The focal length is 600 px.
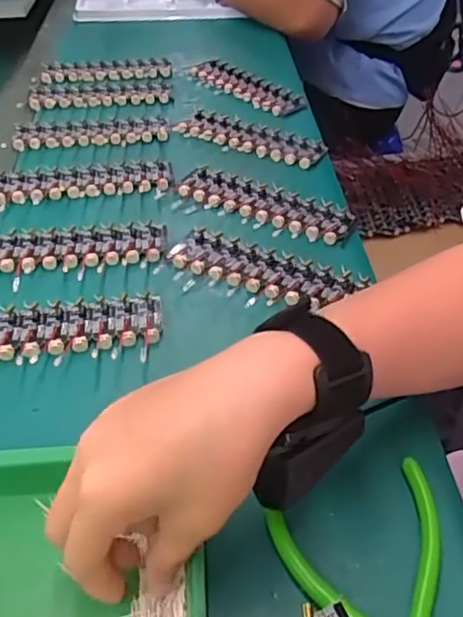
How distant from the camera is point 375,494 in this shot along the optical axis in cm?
33.3

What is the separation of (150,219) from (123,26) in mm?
507

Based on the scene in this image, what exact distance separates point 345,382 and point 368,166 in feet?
2.343

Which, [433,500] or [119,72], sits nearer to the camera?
[433,500]

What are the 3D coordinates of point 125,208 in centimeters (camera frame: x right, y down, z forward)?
(-9.1, -8.7, 51.4)

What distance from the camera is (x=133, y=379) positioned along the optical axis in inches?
15.74

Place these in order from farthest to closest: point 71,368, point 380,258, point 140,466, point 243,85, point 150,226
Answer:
point 380,258, point 243,85, point 150,226, point 71,368, point 140,466

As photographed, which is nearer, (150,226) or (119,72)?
(150,226)

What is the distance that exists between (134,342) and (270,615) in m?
0.186

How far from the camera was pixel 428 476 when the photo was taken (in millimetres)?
335

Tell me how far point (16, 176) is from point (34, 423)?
27.3cm

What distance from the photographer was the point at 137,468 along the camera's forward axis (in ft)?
0.824

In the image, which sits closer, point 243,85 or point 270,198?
point 270,198

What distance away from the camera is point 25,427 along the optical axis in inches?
14.59

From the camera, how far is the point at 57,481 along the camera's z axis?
1.115ft

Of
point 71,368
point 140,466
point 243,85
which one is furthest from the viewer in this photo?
point 243,85

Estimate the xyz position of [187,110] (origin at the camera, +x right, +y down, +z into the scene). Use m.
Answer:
(-0.050, -0.222, 0.651)

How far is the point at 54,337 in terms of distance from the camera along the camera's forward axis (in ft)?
1.363

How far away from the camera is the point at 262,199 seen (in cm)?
52.0

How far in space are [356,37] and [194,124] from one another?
46.2cm

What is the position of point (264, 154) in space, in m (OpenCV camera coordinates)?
(0.033, -0.152, 0.572)

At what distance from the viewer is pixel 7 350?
1.322ft

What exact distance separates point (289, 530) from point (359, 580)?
0.042 metres
